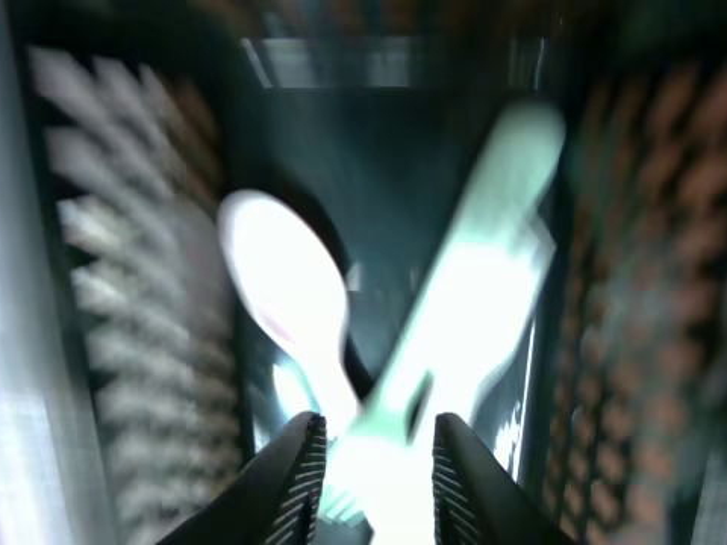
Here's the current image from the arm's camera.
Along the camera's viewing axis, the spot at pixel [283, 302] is 16.1 centimetres out.
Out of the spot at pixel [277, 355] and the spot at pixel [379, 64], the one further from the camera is the spot at pixel [277, 355].
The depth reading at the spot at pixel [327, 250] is 16.1 centimetres.
